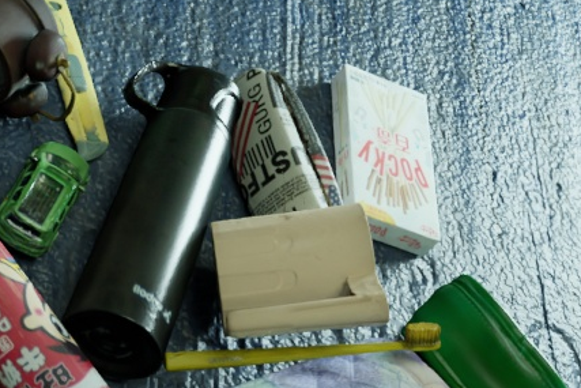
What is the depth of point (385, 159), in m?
1.014
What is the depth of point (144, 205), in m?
0.808
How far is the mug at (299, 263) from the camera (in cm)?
83.2
